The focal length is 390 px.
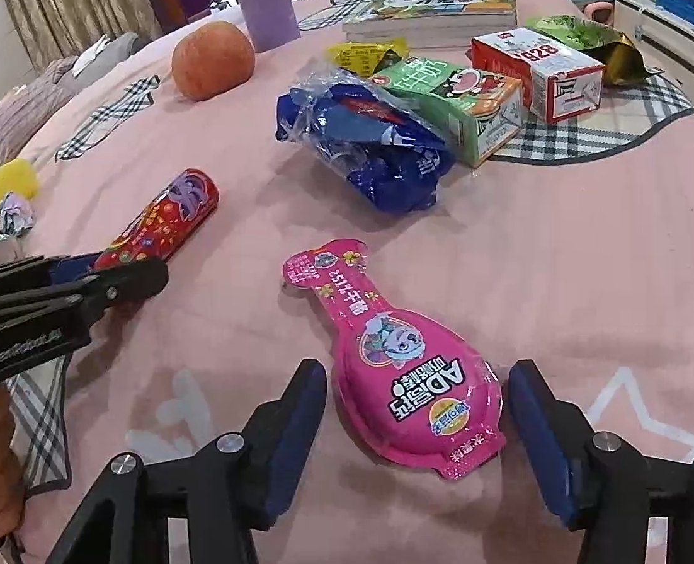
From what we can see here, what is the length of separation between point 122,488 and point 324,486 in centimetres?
6.5

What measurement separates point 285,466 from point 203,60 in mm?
383

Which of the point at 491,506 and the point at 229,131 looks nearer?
the point at 491,506

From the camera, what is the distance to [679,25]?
66.4cm

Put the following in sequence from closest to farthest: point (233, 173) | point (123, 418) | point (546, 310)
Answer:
point (546, 310) < point (123, 418) < point (233, 173)

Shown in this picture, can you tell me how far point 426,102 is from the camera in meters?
0.178

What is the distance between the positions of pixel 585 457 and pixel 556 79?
0.627ft

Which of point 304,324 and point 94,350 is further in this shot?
point 94,350

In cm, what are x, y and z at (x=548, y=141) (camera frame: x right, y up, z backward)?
(10.7, 7.7, -18.0)

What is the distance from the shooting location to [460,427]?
100 mm

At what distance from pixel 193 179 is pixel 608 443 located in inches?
8.69

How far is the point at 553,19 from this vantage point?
0.230 m

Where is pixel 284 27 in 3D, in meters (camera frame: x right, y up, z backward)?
(-0.089, 0.306, -0.398)

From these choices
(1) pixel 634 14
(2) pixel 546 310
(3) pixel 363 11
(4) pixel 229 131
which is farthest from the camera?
(1) pixel 634 14

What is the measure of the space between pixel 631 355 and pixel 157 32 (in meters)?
2.793

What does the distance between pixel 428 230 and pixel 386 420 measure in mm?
88

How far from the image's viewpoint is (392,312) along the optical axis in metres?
0.130

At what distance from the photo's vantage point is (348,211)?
0.609 ft

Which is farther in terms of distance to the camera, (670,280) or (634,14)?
(634,14)

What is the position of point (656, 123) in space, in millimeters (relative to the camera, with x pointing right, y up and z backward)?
(180, 95, -161)

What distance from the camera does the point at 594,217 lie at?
0.141m

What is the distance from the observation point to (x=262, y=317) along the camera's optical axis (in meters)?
0.160

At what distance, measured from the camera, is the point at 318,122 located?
168mm
